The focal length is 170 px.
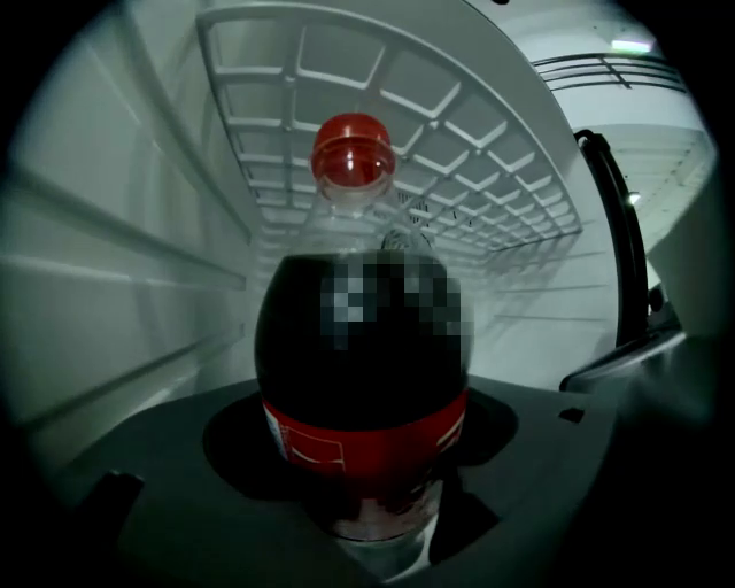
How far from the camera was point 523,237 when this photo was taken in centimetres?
18.8

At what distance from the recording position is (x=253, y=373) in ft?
0.479

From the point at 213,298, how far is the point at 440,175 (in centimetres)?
17.1

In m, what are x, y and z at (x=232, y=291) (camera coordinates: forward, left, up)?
(0.112, 0.100, -0.001)

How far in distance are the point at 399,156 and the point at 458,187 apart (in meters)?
0.060

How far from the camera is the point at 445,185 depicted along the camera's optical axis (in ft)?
0.386

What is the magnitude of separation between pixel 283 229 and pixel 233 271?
8.0 cm

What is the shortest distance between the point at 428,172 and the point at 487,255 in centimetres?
24.1

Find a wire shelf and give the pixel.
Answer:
(459, 172)

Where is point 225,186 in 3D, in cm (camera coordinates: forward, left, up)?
(7.8, 8.4, 6.2)

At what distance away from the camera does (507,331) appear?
0.235 meters

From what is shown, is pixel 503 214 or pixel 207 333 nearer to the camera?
pixel 207 333

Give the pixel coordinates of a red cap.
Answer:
[354,155]

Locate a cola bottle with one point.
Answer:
(358, 343)

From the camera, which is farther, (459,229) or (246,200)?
(459,229)

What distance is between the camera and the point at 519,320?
217 mm

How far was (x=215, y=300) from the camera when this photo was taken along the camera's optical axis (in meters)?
0.086

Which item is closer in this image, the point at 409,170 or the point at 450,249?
the point at 409,170

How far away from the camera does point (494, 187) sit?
0.108m

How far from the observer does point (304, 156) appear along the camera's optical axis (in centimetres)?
9.4
